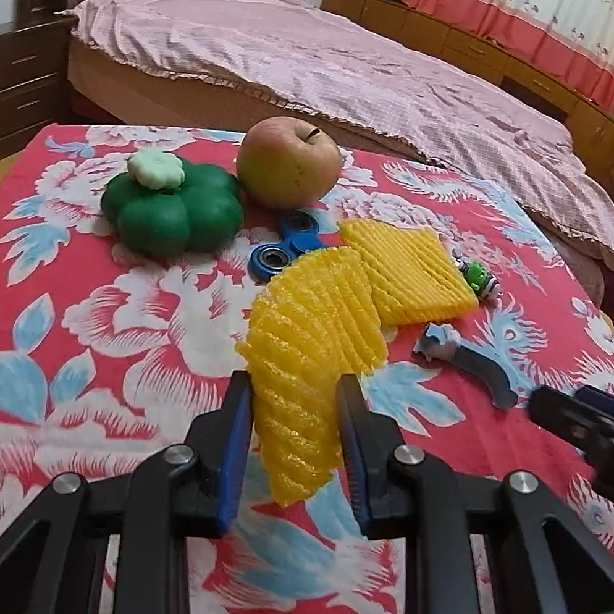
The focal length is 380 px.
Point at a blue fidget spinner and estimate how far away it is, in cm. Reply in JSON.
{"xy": [298, 230], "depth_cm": 25.8}
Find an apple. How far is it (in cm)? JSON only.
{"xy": [288, 162], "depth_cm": 23.9}
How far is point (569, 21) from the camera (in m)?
1.926
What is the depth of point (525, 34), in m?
2.188
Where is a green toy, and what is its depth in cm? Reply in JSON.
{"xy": [157, 221], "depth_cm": 20.7}
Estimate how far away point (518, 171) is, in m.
0.692
